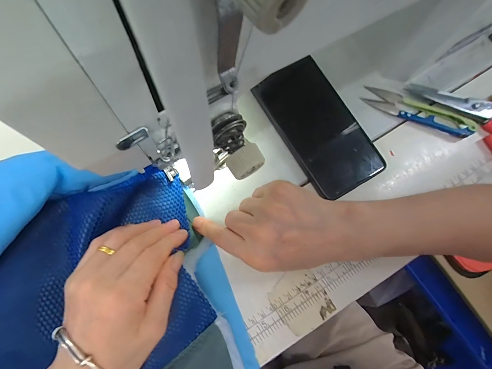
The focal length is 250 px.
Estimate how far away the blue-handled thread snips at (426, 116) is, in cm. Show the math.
Edge pixels: (365, 88), (477, 127)
Actual span ≈ 13.2 cm
Apparent span = √((477 - 365)² + (127 - 88)²) = 119 px
Distance from the camera = focal length · actual span / apparent span = 250 · 13.2 / 119 = 27.7 cm
